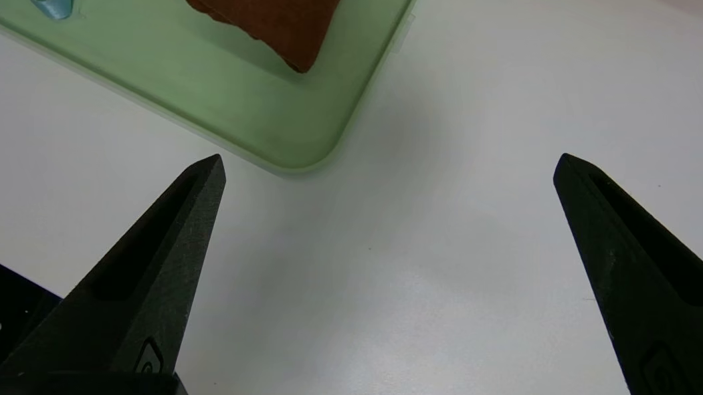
* **camera proximity the spot at pixel (x=690, y=13) vs the spot at pixel (x=281, y=45):** spot at pixel (x=281, y=45)
* **point-to-point distance the desk at (x=455, y=319)–the spot at pixel (x=281, y=45) (centimeters):** 21
* **distance from camera to the desk at (x=455, y=319) (centimeters):** 29
* **viewer distance to the spot at pixel (x=227, y=343) (centimeters):** 29
